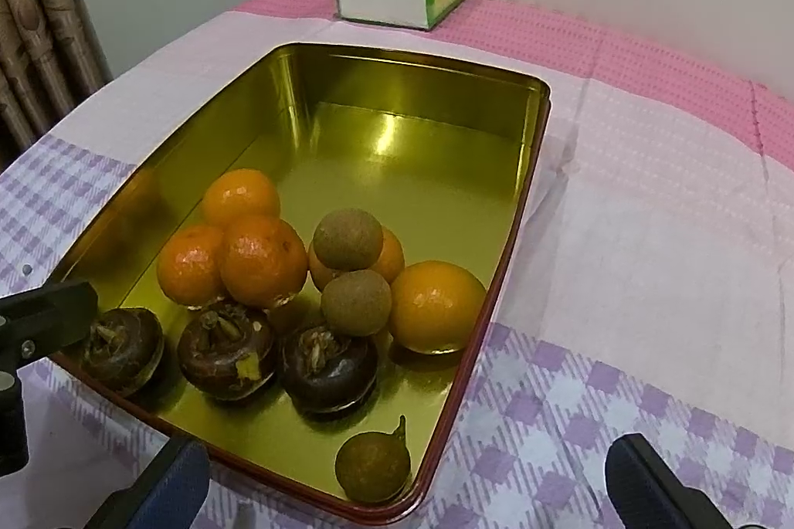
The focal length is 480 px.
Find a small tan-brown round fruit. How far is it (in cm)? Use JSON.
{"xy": [348, 239], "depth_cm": 16.6}
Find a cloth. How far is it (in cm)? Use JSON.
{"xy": [726, 283], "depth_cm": 21.5}
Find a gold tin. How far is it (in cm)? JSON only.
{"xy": [430, 144], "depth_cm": 27.3}
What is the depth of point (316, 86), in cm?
29.0
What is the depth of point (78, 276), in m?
0.177
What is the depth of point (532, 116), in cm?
24.9
